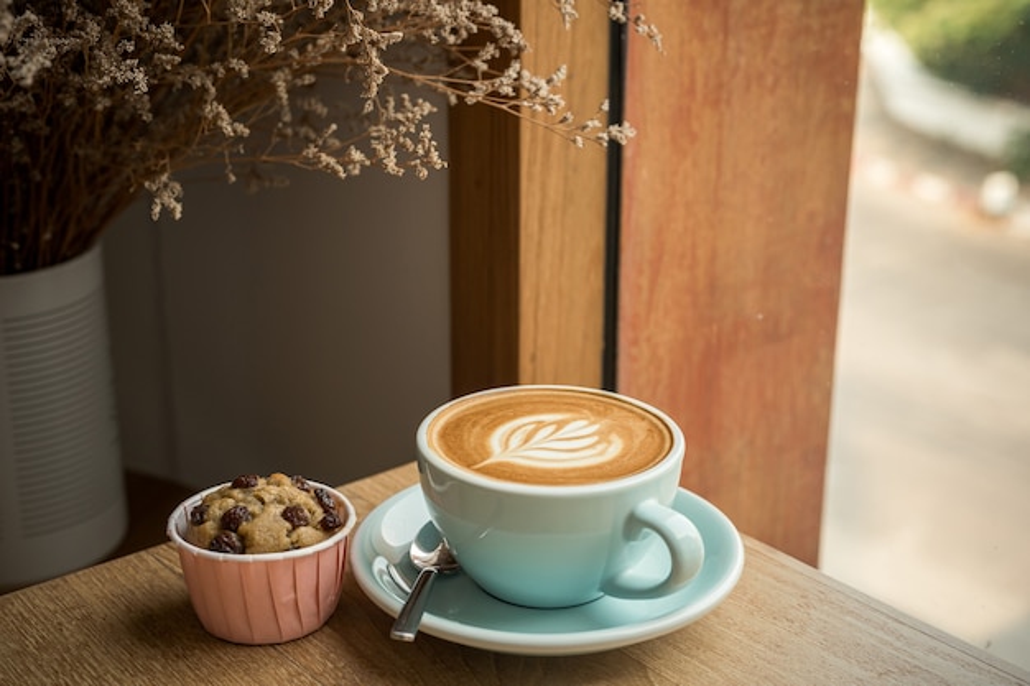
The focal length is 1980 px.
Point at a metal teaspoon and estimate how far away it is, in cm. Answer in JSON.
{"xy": [422, 584], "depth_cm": 78.0}
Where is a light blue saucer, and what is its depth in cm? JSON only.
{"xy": [535, 624], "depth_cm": 77.3}
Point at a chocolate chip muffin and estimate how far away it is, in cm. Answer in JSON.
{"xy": [264, 515], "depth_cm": 78.2}
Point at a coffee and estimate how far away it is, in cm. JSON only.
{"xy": [548, 436], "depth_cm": 80.2}
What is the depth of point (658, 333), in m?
1.08
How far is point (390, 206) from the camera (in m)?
1.09
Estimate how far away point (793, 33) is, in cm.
106.6
